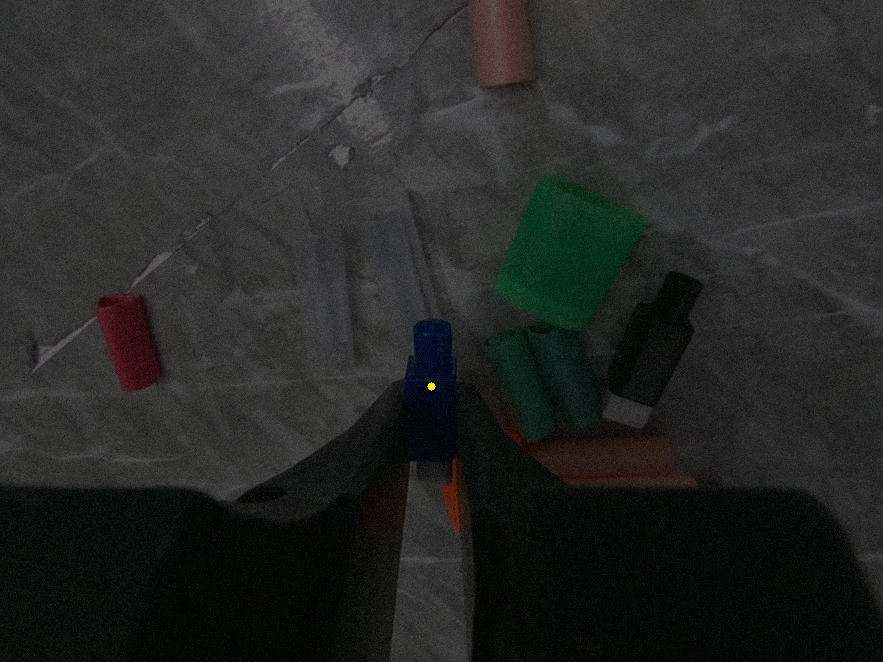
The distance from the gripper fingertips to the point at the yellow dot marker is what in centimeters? 2.5 centimeters
